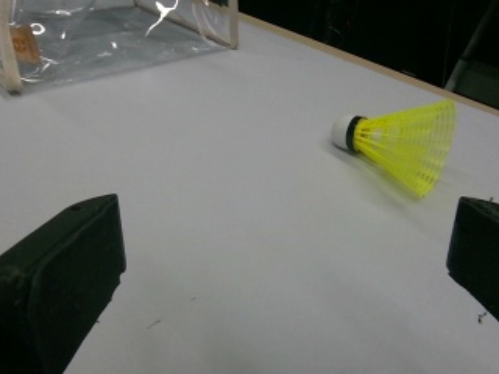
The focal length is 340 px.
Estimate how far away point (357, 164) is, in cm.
25.5
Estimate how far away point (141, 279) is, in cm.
15.8
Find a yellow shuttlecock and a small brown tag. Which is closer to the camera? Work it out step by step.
Yellow shuttlecock: pixel (403, 139), depth ≈ 22.3 cm
Small brown tag: pixel (24, 41), depth ≈ 27.9 cm
Depths: 22.3 < 27.9
Closer to the camera: yellow shuttlecock
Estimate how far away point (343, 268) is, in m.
0.178
